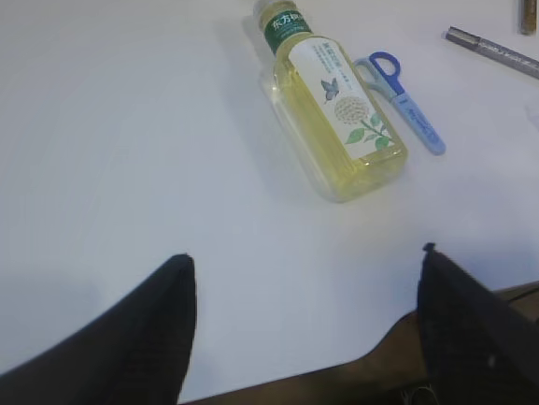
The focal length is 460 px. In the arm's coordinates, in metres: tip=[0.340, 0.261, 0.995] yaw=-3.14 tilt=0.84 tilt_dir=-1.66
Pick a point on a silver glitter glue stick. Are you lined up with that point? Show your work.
Silver glitter glue stick: pixel (509, 58)
Going straight down, the gripper lands at: (270, 358)
Error right in the picture: about 0.230 m
Error up in the picture: about 0.284 m
Picture right, in the arm's axes = (cos(yaw), sin(yaw)) = (cos(-3.14), sin(-3.14)) = (-1.000, -0.002)
Picture up, in the arm's axes = (-sin(yaw), cos(yaw)) = (0.002, -1.000)
Move = error right * picture right + error up * picture up = 0.230 * (-1.000, -0.002) + 0.284 * (0.002, -1.000) = (-0.229, -0.284) m
New position = tip + move = (0.340, 0.261) + (-0.229, -0.284) = (0.111, -0.023) m
Distance to move = sqrt((-0.229)^2 + (-0.284)^2) = 0.365 m
Lined up (within 0.02 m)? 0.365 >= 0.02, so no
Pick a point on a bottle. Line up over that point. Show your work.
Bottle: pixel (349, 142)
Going straight down, the gripper lands at: (270, 358)
Error right in the picture: about 0.051 m
Error up in the picture: about 0.146 m
Picture right, in the arm's axes = (cos(yaw), sin(yaw)) = (cos(-3.14), sin(-3.14)) = (-1.000, -0.002)
Picture up, in the arm's axes = (-sin(yaw), cos(yaw)) = (0.002, -1.000)
Move = error right * picture right + error up * picture up = 0.051 * (-1.000, -0.002) + 0.146 * (0.002, -1.000) = (-0.051, -0.146) m
New position = tip + move = (0.340, 0.261) + (-0.051, -0.146) = (0.289, 0.115) m
Distance to move = sqrt((-0.051)^2 + (-0.146)^2) = 0.155 m
Lined up before the move (within 0.02 m)? 0.155 >= 0.02, so no
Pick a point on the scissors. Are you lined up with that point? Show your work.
Scissors: pixel (385, 82)
Going straight down, the gripper lands at: (270, 358)
Error right in the picture: about 0.100 m
Error up in the picture: about 0.247 m
Picture right, in the arm's axes = (cos(yaw), sin(yaw)) = (cos(-3.14), sin(-3.14)) = (-1.000, -0.002)
Picture up, in the arm's axes = (-sin(yaw), cos(yaw)) = (0.002, -1.000)
Move = error right * picture right + error up * picture up = 0.100 * (-1.000, -0.002) + 0.247 * (0.002, -1.000) = (-0.100, -0.247) m
New position = tip + move = (0.340, 0.261) + (-0.100, -0.247) = (0.240, 0.014) m
Distance to move = sqrt((-0.100)^2 + (-0.247)^2) = 0.266 m
Lined up (within 0.02 m)? 0.266 >= 0.02, so no
